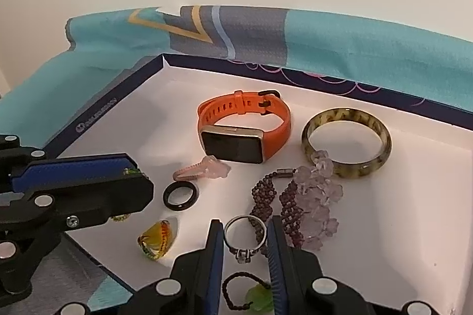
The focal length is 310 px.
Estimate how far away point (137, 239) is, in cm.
16.5
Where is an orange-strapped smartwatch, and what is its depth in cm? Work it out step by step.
Position in the image: (229, 143)
Opposite edges: (198, 126), (291, 126)
Size in the image = 291 - 198 = 93 px
Physical size ~ 6.1 cm
Depth = focal length * physical size / size in the image = 310 * 6.1 / 93 = 20.3 cm
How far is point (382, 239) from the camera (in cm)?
15.2
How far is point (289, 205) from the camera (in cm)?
15.9
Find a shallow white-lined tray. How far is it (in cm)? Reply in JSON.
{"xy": [414, 235], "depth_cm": 15.0}
